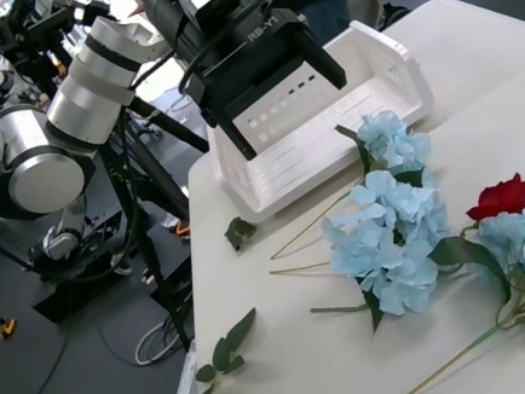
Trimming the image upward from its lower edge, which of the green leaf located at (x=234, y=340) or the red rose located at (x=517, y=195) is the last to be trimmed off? the red rose
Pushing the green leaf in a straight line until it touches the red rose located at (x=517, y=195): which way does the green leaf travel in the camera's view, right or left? right
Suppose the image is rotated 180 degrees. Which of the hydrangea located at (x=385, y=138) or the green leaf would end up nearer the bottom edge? the hydrangea
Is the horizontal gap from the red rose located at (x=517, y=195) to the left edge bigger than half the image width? yes
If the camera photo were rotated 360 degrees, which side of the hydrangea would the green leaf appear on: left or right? left
